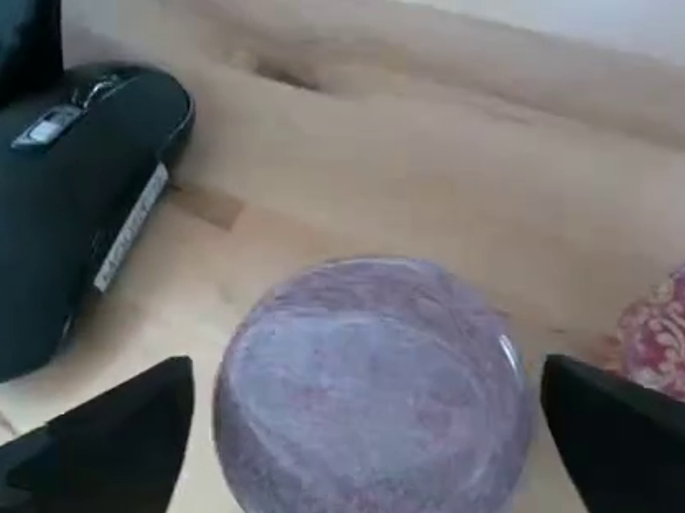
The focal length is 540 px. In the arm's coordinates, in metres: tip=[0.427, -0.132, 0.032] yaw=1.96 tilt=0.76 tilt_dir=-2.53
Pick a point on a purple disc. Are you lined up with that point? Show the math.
Purple disc: at (368, 403)
Going straight down, the gripper lands at: (375, 381)
Gap right in the picture: about 0.000 m
Gap up in the picture: about -0.005 m
Picture right, in the arm's axes = (cos(yaw), sin(yaw)) = (cos(1.96), sin(1.96)) = (-0.379, 0.925)
Picture up, in the arm's axes = (-sin(yaw), cos(yaw)) = (-0.925, -0.379)
Move = gap right * picture right + gap up * picture up = 0.000 * (-0.379, 0.925) + (-0.005) * (-0.925, -0.379) = (0.005, 0.002) m
Target = tip + move = (0.427, -0.132) + (0.005, 0.002) = (0.432, -0.130) m
Length of the move = sqrt(0.005^2 + 0.002^2) = 0.005 m
Lined up (within 0.02 m)? 0.005 < 0.02, so yes
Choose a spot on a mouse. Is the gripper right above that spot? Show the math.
Mouse: at (32, 207)
Going straight down, the gripper lands at: (375, 381)
Gap right in the picture: about -0.096 m
Gap up in the picture: about 0.055 m
Picture right, in the arm's axes = (cos(yaw), sin(yaw)) = (cos(1.96), sin(1.96)) = (-0.379, 0.925)
Picture up, in the arm's axes = (-sin(yaw), cos(yaw)) = (-0.925, -0.379)
Move = gap right * picture right + gap up * picture up = -0.096 * (-0.379, 0.925) + 0.055 * (-0.925, -0.379) = (-0.014, -0.110) m
Target = tip + move = (0.427, -0.132) + (-0.014, -0.110) = (0.413, -0.242) m
Length of the move = sqrt((-0.014)^2 + (-0.110)^2) = 0.111 m
Lined up (within 0.02 m)? 0.111 >= 0.02, so no
